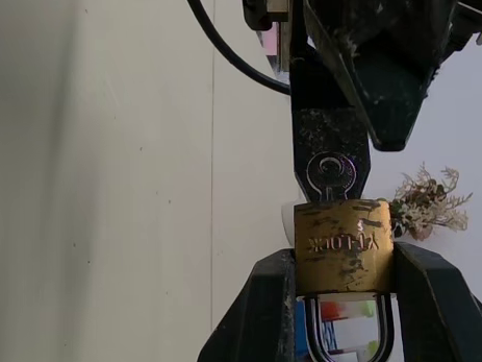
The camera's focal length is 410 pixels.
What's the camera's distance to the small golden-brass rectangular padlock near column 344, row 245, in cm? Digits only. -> 9.8
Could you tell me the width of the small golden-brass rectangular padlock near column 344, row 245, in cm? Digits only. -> 2.4
